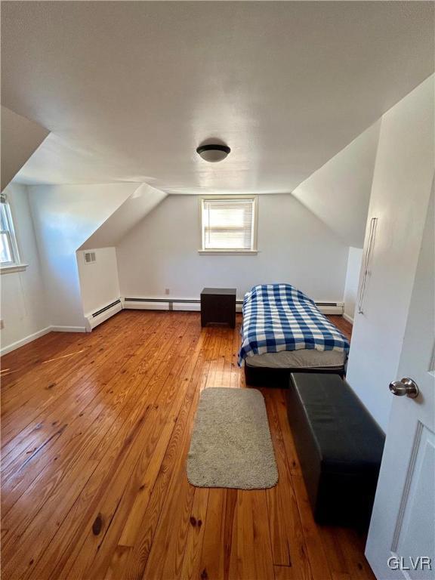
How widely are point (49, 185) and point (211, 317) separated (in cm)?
283

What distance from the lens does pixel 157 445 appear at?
1667 millimetres

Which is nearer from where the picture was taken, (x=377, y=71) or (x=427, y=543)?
(x=427, y=543)

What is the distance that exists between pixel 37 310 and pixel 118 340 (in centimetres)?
123

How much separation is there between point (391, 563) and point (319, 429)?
49 cm

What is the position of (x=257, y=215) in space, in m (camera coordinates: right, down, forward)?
(0.67, -1.25, 4.03)

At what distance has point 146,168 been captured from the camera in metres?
2.36

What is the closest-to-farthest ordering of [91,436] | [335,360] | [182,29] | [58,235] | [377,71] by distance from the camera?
[182,29]
[377,71]
[91,436]
[335,360]
[58,235]

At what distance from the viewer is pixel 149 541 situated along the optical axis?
1155mm

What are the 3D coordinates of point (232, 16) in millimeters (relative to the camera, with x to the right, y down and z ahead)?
(43, -791, 695)

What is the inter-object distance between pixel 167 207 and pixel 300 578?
430 cm

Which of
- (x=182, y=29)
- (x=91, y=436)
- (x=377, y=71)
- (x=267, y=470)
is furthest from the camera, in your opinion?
(x=91, y=436)

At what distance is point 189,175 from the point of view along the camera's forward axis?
2623 millimetres

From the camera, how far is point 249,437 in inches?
67.7

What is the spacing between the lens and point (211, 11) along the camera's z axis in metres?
0.68

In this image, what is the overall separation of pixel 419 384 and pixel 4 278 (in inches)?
152

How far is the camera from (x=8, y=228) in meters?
3.00

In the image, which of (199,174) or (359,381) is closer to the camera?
(359,381)

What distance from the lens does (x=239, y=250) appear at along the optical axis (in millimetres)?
4176

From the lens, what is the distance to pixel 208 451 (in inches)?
63.5

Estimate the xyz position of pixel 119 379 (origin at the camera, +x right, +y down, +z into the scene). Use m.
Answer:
(-0.99, 0.91, 2.43)

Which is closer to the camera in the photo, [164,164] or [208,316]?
[164,164]

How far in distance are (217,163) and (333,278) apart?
291 centimetres
